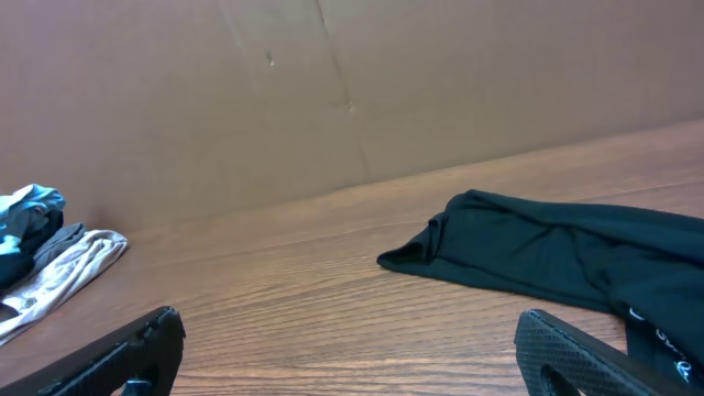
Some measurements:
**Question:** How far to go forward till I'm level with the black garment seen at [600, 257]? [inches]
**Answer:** 7.5 inches.

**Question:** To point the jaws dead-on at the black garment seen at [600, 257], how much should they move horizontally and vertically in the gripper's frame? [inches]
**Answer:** Shift 8.7 inches to the right and 4.3 inches down.

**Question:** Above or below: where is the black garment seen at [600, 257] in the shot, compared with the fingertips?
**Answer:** The black garment seen at [600, 257] appears above the fingertips in the shot.

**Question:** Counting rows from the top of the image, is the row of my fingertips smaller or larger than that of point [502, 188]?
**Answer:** The row number is larger for the fingertips.

